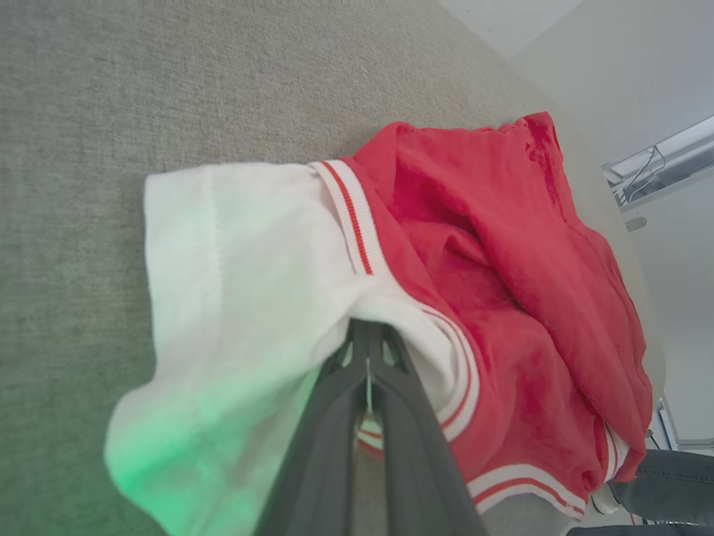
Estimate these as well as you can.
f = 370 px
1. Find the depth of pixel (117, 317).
Around 89 mm
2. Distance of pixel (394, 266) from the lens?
Around 131 mm
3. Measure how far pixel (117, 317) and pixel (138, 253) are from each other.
Around 17 mm
